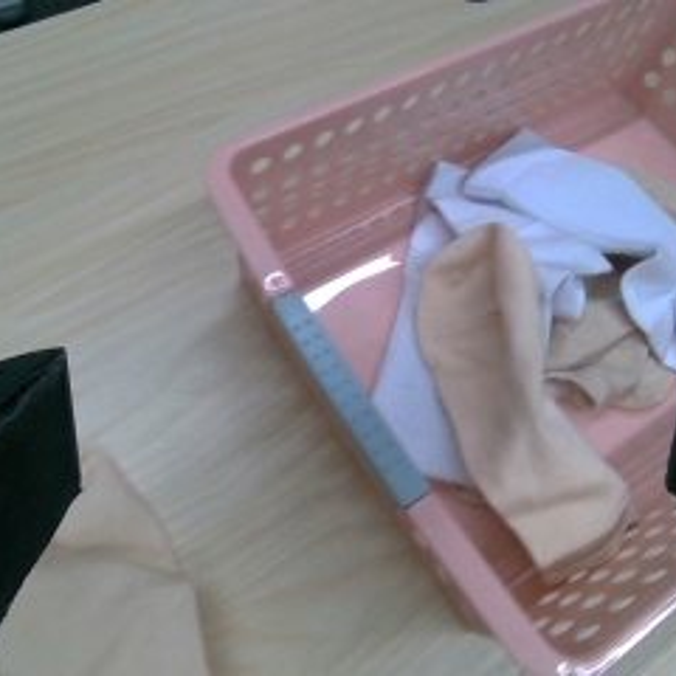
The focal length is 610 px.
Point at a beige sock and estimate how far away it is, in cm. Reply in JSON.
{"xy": [553, 485], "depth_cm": 21.8}
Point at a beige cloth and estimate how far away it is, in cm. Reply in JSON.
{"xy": [99, 621], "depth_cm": 23.5}
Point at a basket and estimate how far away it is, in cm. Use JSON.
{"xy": [626, 77], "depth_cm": 36.1}
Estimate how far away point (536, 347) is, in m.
0.23
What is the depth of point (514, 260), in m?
0.25
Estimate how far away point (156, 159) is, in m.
0.33
